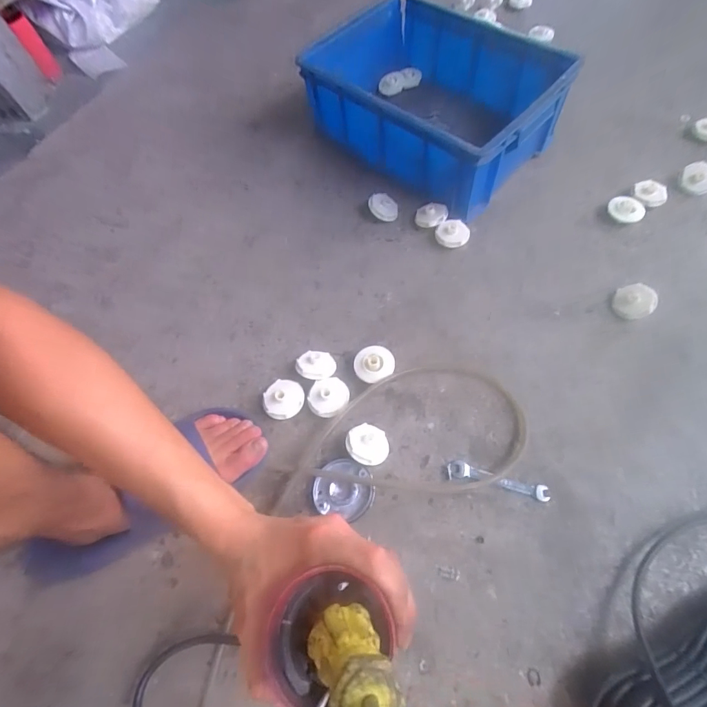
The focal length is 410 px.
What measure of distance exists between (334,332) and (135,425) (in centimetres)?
34.1

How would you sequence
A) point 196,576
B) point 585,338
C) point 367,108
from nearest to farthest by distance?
point 196,576 < point 585,338 < point 367,108

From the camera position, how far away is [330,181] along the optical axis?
30.88 inches

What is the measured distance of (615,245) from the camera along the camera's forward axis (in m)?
0.65

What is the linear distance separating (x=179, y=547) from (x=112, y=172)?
738 mm

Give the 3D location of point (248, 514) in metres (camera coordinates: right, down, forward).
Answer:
(-0.083, 0.129, 0.336)

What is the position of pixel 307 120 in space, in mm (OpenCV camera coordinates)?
(-98, -498, 854)

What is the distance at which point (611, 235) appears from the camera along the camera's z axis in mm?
658

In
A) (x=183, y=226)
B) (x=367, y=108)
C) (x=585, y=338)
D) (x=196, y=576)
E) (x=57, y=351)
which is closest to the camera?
(x=57, y=351)

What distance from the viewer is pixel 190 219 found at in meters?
0.75

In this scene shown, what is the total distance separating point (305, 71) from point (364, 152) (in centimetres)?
17.0

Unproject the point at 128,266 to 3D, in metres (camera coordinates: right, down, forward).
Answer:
(-0.392, -0.152, 0.725)

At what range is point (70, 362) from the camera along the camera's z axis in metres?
0.31

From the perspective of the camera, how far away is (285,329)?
629 mm

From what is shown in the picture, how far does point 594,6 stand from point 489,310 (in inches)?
34.73

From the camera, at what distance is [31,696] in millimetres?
463

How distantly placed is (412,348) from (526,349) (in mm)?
165

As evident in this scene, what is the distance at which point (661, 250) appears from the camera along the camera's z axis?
2.093 feet

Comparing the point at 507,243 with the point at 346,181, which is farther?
the point at 346,181

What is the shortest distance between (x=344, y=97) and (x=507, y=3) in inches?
28.87

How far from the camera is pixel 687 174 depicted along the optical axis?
2.222ft

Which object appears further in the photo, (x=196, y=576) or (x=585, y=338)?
(x=585, y=338)

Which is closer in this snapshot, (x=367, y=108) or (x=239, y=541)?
(x=239, y=541)
